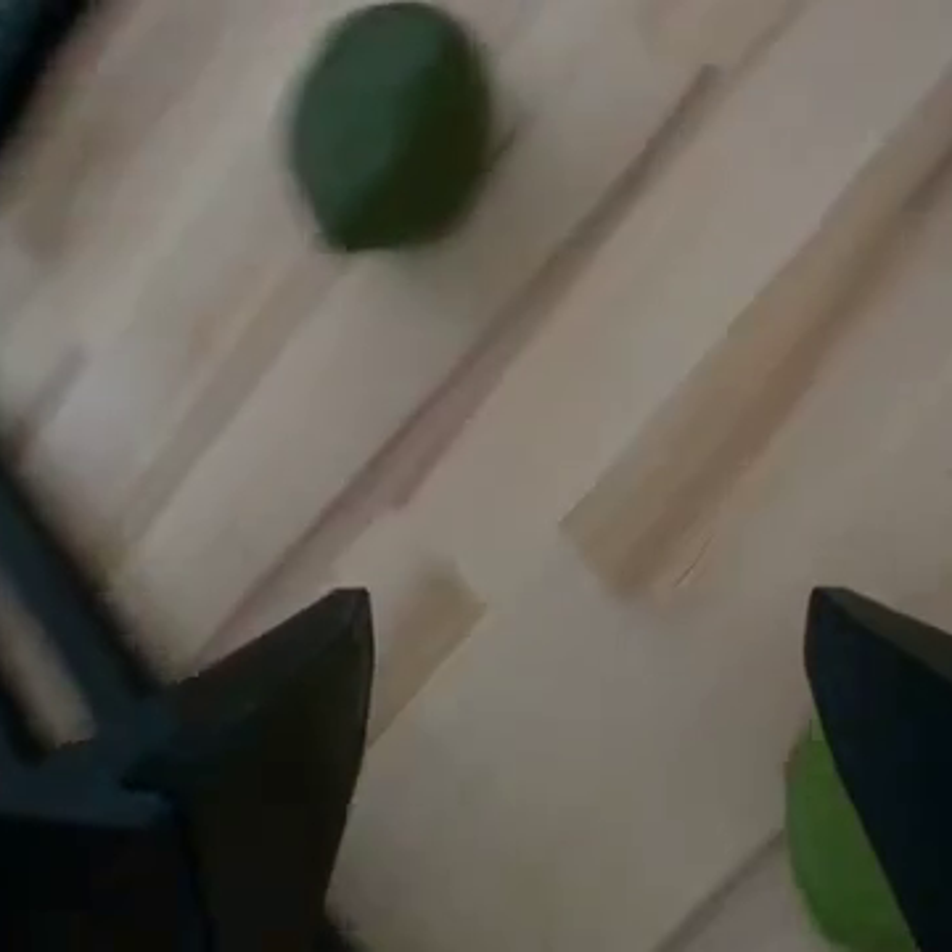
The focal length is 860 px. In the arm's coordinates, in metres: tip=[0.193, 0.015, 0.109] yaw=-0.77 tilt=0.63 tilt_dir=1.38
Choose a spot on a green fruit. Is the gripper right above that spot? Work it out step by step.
Green fruit: pixel (390, 149)
Going straight down, the gripper lands at: (735, 630)
Gap right in the image ≈ -0.081 m
Gap up in the image ≈ 0.129 m
Image right, in the arm's axes = (cos(yaw), sin(yaw)) = (cos(-0.77), sin(-0.77)) = (0.718, -0.696)
Image up, in the arm's axes = (-sin(yaw), cos(yaw)) = (0.696, 0.718)
Move = gap right × image right + gap up × image up = -0.081 × (0.718, -0.696) + 0.129 × (0.696, 0.718) = (0.032, 0.149) m
Goal = tip + move = (0.193, 0.015) + (0.032, 0.149) = (0.225, 0.164) m
Distance to move = √(0.032² + 0.149²) = 0.152 m
Lined up (within 0.02 m)? 0.152 ≥ 0.02, so no
